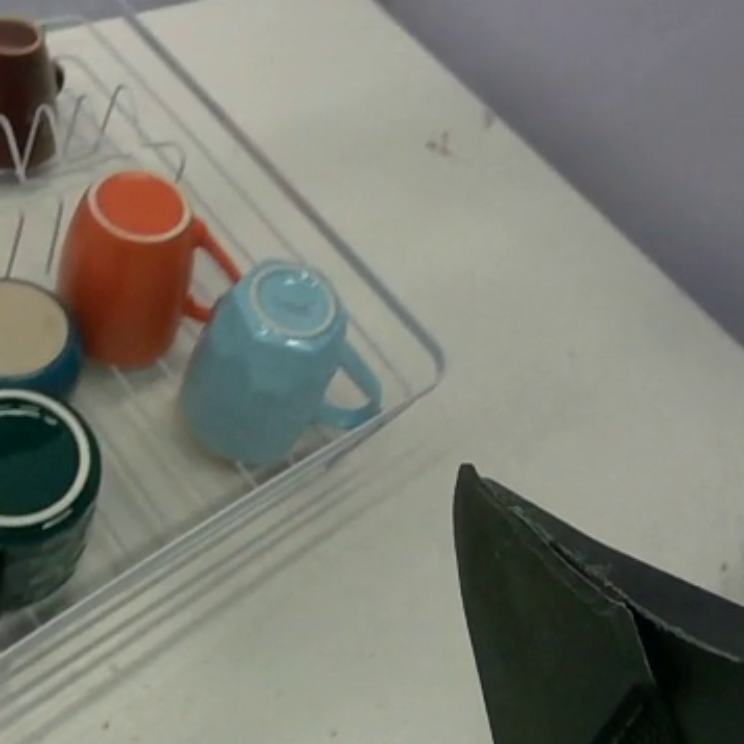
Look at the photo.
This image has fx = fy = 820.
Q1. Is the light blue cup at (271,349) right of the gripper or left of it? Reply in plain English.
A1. With respect to the fingers, the light blue cup at (271,349) is located on the right.

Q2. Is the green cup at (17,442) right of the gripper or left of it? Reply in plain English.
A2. With respect to the fingers, the green cup at (17,442) is located on the left.

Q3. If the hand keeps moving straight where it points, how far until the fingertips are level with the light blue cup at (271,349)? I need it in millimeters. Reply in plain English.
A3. The approach depth from the fingertips to the light blue cup at (271,349) is about 211 millimeters.

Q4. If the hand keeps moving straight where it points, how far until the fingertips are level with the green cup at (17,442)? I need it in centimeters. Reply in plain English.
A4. The approach-axis offset between the TCP and the green cup at (17,442) is 15.0 centimeters.

